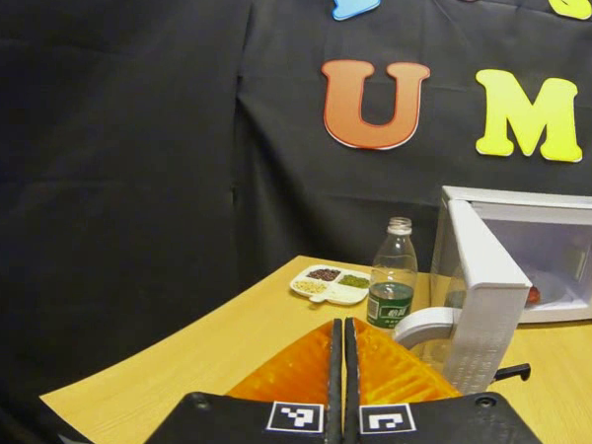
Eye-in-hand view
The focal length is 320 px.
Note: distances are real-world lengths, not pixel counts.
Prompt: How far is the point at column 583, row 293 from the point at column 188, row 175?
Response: Around 90.0 cm

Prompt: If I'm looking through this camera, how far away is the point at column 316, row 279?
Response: Around 61.7 cm

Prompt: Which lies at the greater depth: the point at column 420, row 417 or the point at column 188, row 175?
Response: The point at column 188, row 175

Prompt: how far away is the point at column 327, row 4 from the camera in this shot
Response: Around 76.8 cm

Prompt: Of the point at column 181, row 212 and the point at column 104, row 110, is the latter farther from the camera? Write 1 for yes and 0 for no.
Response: 0

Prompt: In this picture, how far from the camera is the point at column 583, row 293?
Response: Around 36.7 cm

